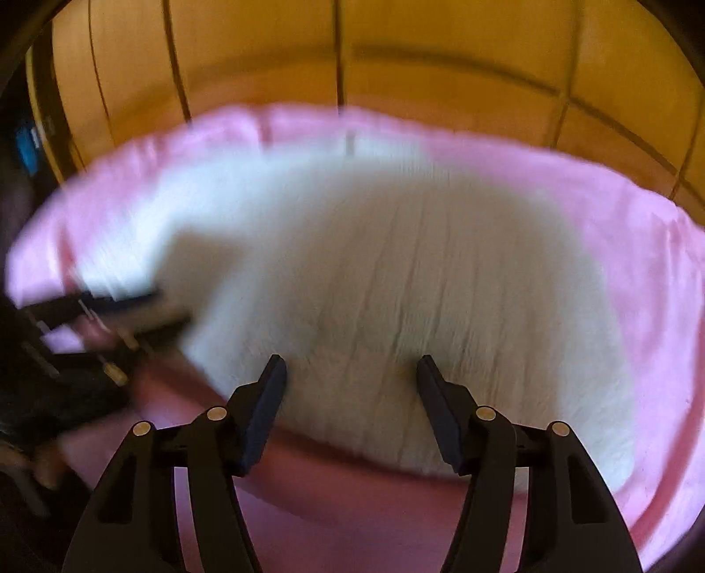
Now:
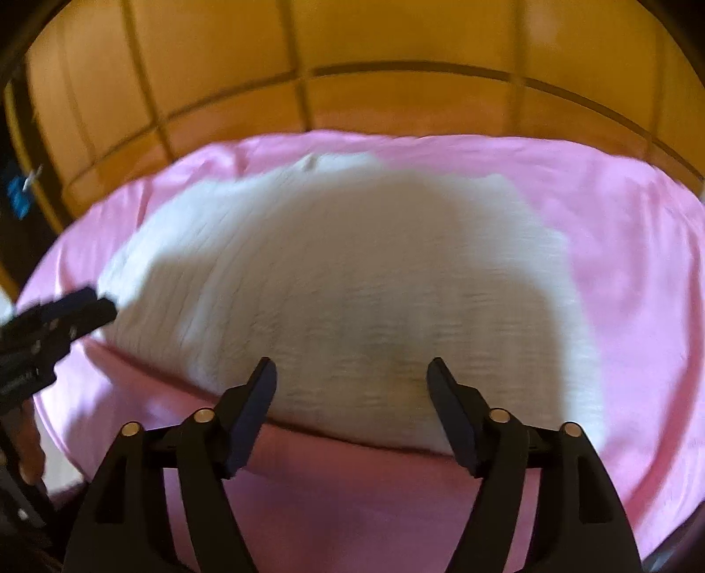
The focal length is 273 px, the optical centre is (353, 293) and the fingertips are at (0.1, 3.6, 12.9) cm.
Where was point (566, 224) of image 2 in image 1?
[600, 252]
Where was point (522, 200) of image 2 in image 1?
[560, 220]
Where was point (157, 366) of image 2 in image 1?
[169, 366]
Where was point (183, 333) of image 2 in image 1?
[198, 327]
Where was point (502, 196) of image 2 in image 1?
[541, 213]
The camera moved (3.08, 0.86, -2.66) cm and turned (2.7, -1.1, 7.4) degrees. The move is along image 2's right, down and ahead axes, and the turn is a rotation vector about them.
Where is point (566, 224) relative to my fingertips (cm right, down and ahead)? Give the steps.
Same point in image 1: (600, 252)
Lens distortion: too large to triangulate
Depth by eye ≈ 21.5 cm
Right of the camera ≈ 22.5 cm
Down from the camera ≈ -7.3 cm
From the fingertips = (right, down, depth) - fingertips = (22.5, -7.3, 21.5) - (0.1, 3.6, 12.9) = (22.4, -10.9, 8.6) cm
Between the fingers? no
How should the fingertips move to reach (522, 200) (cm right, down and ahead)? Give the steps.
Same point in image 1: (560, 220)
Lens distortion: too large to triangulate
Depth by eye ≈ 21.4 cm
Right of the camera ≈ 16.3 cm
Down from the camera ≈ -9.0 cm
From the fingertips = (right, down, depth) - fingertips = (16.3, -9.0, 21.4) - (0.1, 3.6, 12.9) = (16.2, -12.6, 8.5) cm
Between the fingers? no
